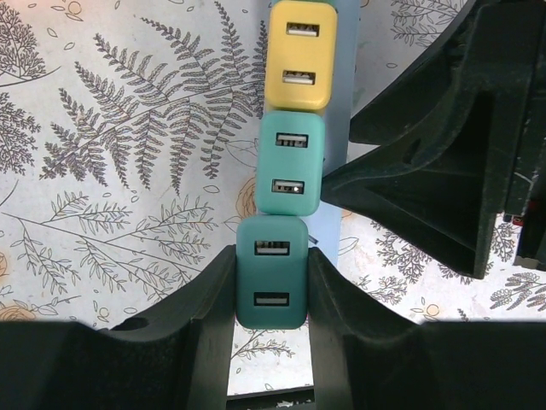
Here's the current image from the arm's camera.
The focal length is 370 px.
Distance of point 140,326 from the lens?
I'd estimate 0.072 m.
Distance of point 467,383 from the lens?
I'd estimate 0.030 m.
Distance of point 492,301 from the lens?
I'd estimate 0.217 m.
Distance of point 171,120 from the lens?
I'd estimate 0.214 m.
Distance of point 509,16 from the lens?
I'd estimate 0.071 m.
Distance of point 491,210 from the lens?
I'd estimate 0.100 m.
